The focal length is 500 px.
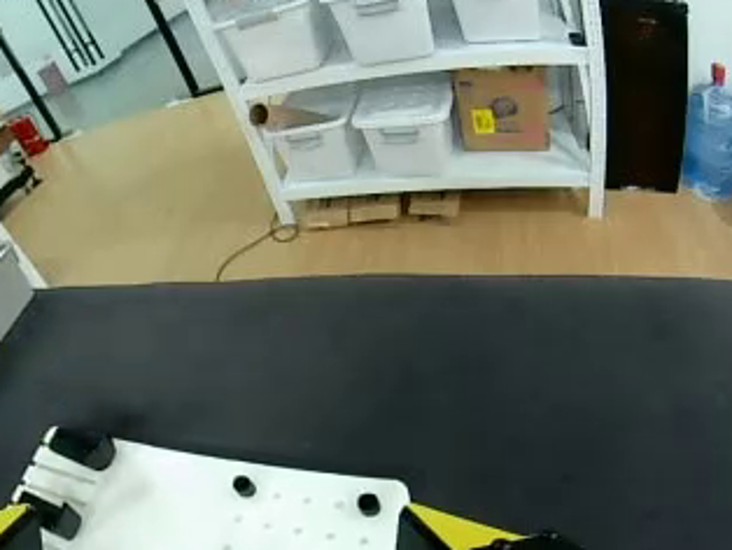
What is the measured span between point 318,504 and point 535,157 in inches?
62.54

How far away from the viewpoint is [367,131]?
1547 mm

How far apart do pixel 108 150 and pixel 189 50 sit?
96.7 centimetres

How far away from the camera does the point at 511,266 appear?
147.8 centimetres

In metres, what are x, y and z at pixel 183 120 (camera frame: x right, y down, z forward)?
(-1.207, -1.114, 3.159)

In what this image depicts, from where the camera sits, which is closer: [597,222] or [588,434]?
[588,434]

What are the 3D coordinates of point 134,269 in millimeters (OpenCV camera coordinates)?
(-960, -40, 1906)

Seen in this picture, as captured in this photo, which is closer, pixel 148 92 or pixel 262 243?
pixel 262 243

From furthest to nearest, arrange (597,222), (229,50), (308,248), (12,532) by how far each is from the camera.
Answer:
(308,248) > (597,222) > (229,50) > (12,532)

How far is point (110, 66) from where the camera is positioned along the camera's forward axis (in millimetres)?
3346

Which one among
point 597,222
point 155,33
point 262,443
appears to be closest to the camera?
point 262,443

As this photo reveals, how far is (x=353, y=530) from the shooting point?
0.820ft

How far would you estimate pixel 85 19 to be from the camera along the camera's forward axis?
3.061m

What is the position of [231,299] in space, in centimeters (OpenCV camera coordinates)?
(-12.0, 2.1, 43.3)

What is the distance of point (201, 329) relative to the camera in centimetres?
40.8

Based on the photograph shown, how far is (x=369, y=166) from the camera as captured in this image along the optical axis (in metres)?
1.724

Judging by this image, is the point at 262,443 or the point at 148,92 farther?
the point at 148,92

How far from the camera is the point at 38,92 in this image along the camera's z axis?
351.2 centimetres

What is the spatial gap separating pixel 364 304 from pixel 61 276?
7.067 ft

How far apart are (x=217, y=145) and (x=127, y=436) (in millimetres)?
2535

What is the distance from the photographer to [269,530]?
0.256m

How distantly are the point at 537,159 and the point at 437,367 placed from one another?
146.3cm

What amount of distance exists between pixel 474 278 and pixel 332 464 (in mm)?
189
